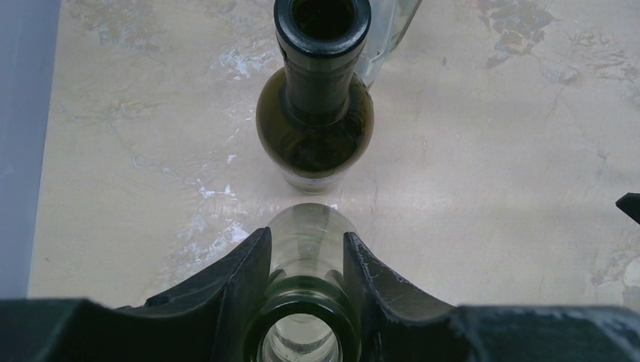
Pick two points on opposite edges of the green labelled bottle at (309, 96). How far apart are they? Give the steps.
Actual size ≈ 6.5 cm
Edges: (260, 96), (369, 96)
Size in pixels = 369 - 260 = 109 px
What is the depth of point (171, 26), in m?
0.397
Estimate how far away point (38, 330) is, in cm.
3.2
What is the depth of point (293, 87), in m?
0.132
